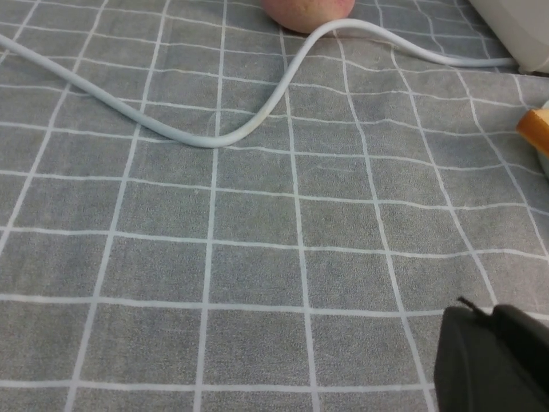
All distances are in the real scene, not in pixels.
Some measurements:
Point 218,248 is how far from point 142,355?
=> 66 mm
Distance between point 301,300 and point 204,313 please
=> 46 mm
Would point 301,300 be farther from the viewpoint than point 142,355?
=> yes
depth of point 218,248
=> 251 mm
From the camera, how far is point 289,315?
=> 233 mm
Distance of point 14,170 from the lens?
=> 256 mm
